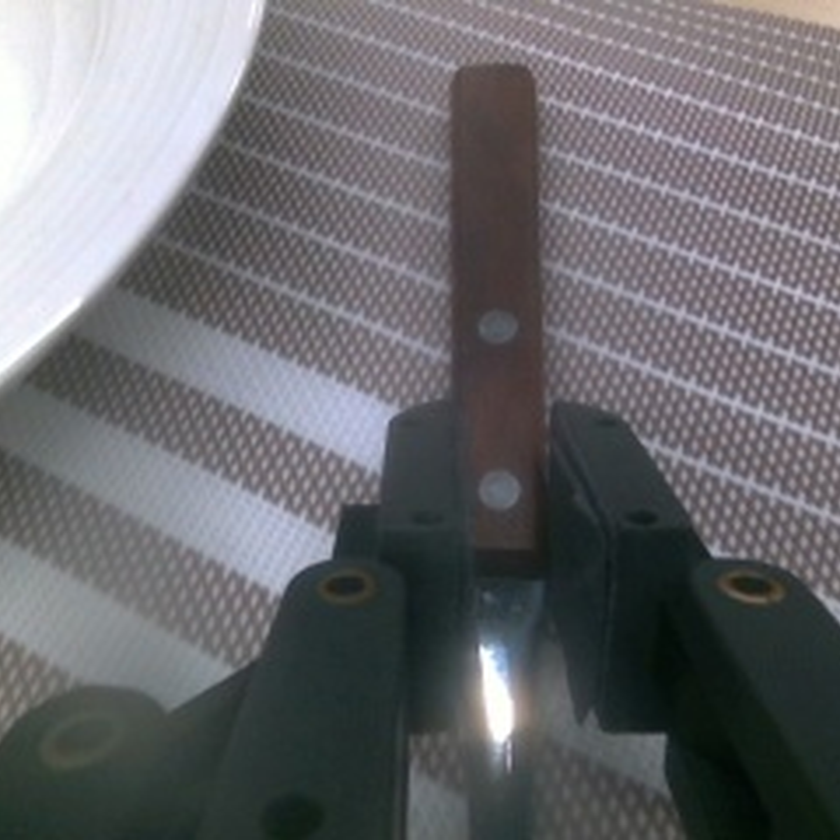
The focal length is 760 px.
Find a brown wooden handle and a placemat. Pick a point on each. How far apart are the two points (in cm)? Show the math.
Brown wooden handle: pixel (491, 96), depth: about 13.5 cm
Placemat: pixel (813, 183), depth: about 14.2 cm
Difference in the image plane: about 6.2 cm
Depth difference = 14.2 - 13.5 = 0.7 cm
Straight-line distance = sqrt(difference in the image plane^2 + depth difference^2) = sqrt(6.2^2 + 0.7^2) = 6.2 cm
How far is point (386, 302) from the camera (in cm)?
13.0
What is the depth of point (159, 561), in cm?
11.0
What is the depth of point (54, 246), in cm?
9.5
